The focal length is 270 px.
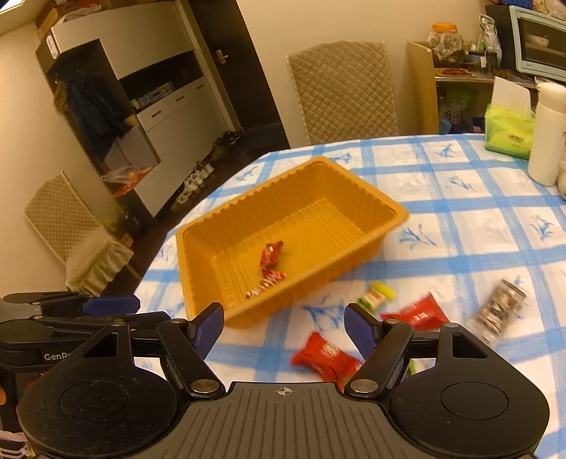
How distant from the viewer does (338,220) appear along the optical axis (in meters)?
0.406

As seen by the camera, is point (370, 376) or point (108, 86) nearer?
point (370, 376)

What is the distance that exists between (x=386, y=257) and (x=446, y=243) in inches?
3.39

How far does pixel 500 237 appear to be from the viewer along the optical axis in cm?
28.3

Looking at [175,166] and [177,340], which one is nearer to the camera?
[177,340]

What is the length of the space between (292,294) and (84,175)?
7.224 feet

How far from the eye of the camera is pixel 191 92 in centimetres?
246.5

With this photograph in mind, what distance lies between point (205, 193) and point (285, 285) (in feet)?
7.135

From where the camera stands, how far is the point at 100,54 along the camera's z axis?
56.77 inches

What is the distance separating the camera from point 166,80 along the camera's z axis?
2.318 metres

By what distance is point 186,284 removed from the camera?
12.11 inches

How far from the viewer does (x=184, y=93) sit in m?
2.368

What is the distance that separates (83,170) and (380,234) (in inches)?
89.78

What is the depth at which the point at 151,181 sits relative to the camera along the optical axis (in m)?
2.051

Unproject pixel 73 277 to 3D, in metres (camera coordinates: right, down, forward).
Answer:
(-1.279, 0.275, 1.268)

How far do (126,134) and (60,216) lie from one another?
0.904 metres

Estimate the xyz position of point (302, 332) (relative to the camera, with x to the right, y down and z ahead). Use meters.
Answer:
(0.022, 0.116, 0.289)

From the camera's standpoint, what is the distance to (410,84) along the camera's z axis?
42.03 inches

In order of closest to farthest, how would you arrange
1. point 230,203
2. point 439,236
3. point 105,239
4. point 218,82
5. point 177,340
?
1. point 177,340
2. point 439,236
3. point 230,203
4. point 105,239
5. point 218,82

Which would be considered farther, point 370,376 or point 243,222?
point 243,222

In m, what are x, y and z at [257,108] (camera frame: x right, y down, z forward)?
(-0.306, -1.445, 2.988)

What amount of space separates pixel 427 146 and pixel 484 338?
427mm

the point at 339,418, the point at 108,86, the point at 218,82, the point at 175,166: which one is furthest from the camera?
the point at 218,82
